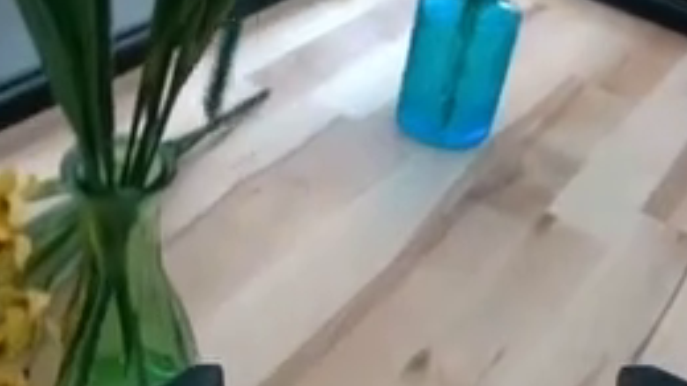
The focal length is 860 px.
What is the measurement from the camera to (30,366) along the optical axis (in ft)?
1.180

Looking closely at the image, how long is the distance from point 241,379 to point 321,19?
0.362 meters

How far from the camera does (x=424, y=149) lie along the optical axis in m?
0.542

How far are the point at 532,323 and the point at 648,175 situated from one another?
0.178 meters

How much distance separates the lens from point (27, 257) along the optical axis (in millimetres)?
373

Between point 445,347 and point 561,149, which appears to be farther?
point 561,149

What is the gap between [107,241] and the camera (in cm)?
28.1

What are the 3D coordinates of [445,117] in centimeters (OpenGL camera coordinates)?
(6.3, 4.6, -53.7)

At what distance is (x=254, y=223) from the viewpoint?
46.1cm

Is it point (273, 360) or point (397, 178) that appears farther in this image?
point (397, 178)

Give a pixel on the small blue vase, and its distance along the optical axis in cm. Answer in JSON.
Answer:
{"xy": [453, 54], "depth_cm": 51.9}

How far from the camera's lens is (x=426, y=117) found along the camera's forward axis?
54.1 centimetres

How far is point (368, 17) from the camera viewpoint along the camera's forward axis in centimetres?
67.9

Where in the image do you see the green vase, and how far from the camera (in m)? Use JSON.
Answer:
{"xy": [117, 308], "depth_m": 0.299}

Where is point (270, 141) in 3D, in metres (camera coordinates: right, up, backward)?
(-0.044, 0.031, -0.524)

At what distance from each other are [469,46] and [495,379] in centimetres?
21.3

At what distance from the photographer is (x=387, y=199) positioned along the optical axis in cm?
49.3

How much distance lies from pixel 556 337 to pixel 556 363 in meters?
0.019

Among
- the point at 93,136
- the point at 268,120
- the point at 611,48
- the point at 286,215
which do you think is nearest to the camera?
the point at 93,136
